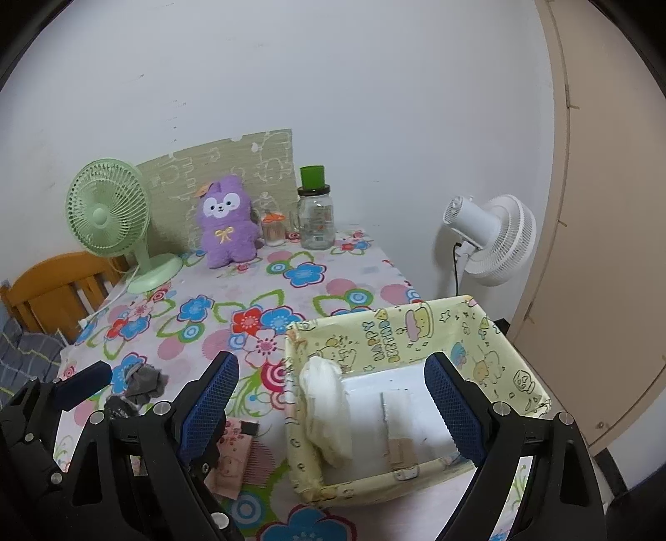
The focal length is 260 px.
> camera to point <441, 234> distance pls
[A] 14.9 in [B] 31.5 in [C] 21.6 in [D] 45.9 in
[B] 31.5 in
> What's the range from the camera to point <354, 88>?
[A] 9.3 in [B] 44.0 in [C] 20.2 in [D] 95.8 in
[C] 20.2 in
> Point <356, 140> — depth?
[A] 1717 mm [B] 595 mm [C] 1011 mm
[B] 595 mm
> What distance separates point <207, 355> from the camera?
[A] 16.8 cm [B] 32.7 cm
[B] 32.7 cm
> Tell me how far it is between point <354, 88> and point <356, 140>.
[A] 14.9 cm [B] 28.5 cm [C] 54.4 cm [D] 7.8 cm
[A] 14.9 cm
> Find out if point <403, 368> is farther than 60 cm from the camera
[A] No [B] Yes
[A] No
